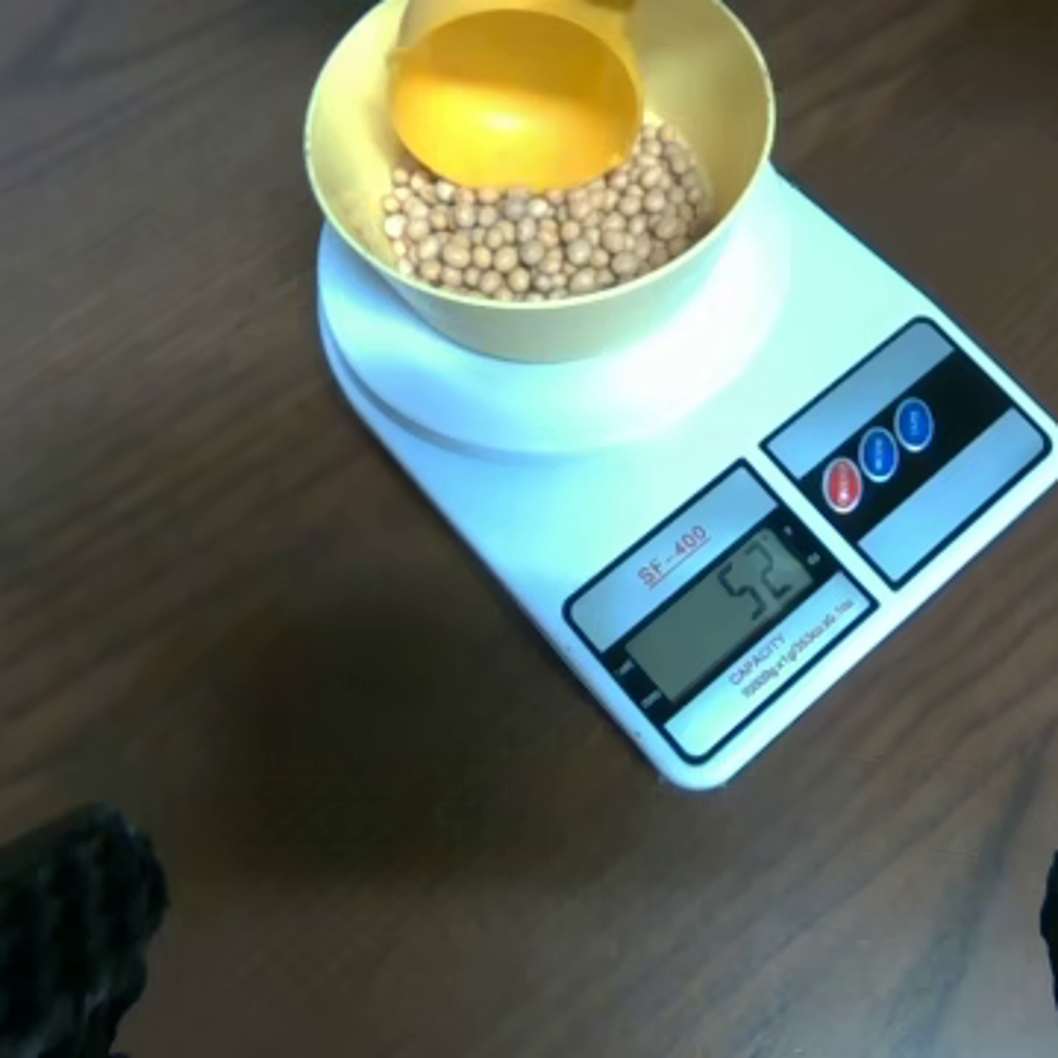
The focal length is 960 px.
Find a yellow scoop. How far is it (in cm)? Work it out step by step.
Pixel: (515, 92)
Edge pixels: (392, 95), (642, 95)
Apparent size = 642 - 392 = 250 px
Physical size ≈ 6.6 cm
Distance = focal length · physical size / apparent size = 960 · 6.6 / 250 = 25.3 cm
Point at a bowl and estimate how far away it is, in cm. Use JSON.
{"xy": [703, 63], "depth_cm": 26.1}
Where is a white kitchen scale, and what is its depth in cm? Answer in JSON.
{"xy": [724, 489], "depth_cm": 26.5}
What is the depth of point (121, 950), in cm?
9.0
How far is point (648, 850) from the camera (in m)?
0.250
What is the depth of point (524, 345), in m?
0.243
